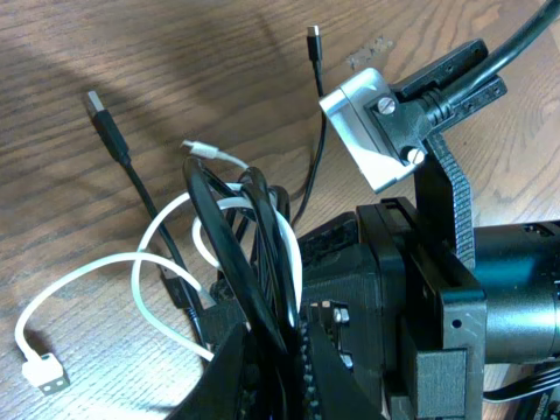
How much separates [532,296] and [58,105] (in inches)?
10.04

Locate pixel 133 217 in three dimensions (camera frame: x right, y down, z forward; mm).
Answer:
(-91, 5, 234)

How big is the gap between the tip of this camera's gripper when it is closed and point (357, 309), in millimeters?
51

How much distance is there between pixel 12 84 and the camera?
0.208 m

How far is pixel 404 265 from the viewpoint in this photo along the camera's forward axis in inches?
5.41

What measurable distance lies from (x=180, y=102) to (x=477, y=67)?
19.4cm

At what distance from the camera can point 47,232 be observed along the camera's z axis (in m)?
0.207

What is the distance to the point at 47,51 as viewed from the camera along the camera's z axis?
8.68 inches

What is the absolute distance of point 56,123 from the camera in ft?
0.714

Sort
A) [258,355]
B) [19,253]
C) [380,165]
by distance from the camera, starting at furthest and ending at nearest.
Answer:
1. [19,253]
2. [380,165]
3. [258,355]

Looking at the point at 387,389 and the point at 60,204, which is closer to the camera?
the point at 387,389

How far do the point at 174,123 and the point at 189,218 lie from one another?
66 millimetres

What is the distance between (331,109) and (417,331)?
0.261ft

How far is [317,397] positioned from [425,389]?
0.077m

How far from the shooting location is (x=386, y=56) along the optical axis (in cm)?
40.0

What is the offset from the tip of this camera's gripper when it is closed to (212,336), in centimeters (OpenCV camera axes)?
(-2.8, 2.2, 7.1)

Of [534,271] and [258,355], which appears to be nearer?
[258,355]

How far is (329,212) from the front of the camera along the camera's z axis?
322 mm

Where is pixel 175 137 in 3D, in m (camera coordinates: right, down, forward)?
(-0.071, -0.050, 0.257)

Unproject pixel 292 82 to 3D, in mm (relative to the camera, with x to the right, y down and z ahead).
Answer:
(10, -109, 322)

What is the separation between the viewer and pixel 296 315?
0.088 metres

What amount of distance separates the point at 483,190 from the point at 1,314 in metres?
0.488

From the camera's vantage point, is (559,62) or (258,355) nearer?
(258,355)

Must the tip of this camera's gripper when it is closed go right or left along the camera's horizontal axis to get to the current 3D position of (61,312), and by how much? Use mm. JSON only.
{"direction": "left", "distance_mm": 118}

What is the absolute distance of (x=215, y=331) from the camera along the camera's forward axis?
16.4 cm

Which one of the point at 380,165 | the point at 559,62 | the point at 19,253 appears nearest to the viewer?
the point at 380,165

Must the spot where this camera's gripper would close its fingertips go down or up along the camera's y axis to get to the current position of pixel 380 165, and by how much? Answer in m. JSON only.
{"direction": "up", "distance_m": 0.049}
